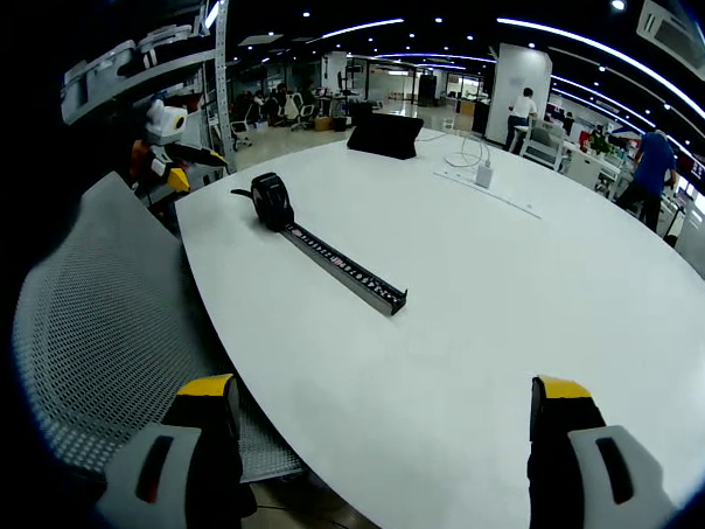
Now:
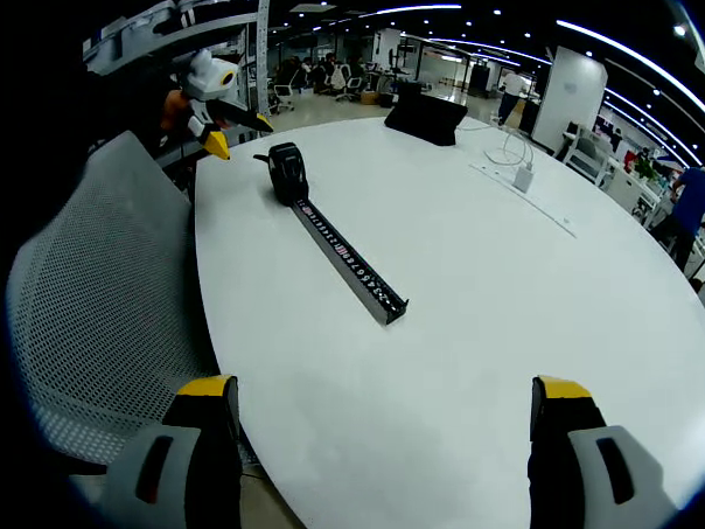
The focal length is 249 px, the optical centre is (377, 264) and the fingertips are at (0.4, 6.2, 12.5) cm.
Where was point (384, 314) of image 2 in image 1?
[388, 306]
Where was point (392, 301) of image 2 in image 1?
[393, 295]
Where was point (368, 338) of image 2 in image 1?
[373, 332]
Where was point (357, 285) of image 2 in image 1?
[358, 287]
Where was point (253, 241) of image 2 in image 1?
[252, 265]
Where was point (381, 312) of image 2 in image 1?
[384, 305]
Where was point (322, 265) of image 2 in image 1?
[320, 277]
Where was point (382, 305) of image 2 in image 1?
[385, 299]
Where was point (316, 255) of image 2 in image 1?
[313, 269]
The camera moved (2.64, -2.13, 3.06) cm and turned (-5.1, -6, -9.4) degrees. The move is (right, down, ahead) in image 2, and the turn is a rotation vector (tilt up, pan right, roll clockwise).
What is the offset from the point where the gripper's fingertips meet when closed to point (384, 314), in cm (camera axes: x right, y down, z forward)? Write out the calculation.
In image 1: (388, 306)
Lens distortion: small
Without the rotation = (388, 306) rotated by (5.1, 6, 9.4) degrees = (409, 287)
Disparity in y = 287 - 314 = -27 px
Pixels from centre = 287 - 264 = 23 px
Depth = (focal length * move down - pixels from centre * move ahead) / disparity = (249 * (-2.13) - 23 * 3.06) / (-27) = (-530.37 - 70.38) / (-27) = -600.75 / (-27) = 22.2 cm
Right of the camera = (x - centre x) * depth / focal length = (384 - 377) * 22.2 / 249 = 0.6 cm
Down from the camera = (y - centre y) * depth / focal length = (314 - 264) * 22.2 / 249 = 4.5 cm
From the fingertips = (right, down, depth) - fingertips = (0.6, 4.5, 22.2) - (0.4, 6.2, 12.5) = (0.2, -1.7, 9.7) cm
Between the fingers? no
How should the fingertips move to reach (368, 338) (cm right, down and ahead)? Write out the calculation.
In image 1: (373, 332)
Lens distortion: small
Without the rotation = (373, 332) rotated by (5.1, 6, 9.4) degrees = (390, 309)
Disparity in y = 309 - 338 = -29 px
Pixels from centre = 309 - 264 = 45 px
Depth = (focal length * move down - pixels from centre * move ahead) / disparity = (249 * (-2.13) - 45 * 3.06) / (-29) = (-530.37 - 137.7) / (-29) = -668.07 / (-29) = 23.0 cm
Right of the camera ~ -0.8 cm
Down from the camera ~ 7.0 cm
From the fingertips = (right, down, depth) - fingertips = (-0.8, 7.0, 23.0) - (0.4, 6.2, 12.5) = (-1.2, 0.8, 10.5) cm
Between the fingers? no
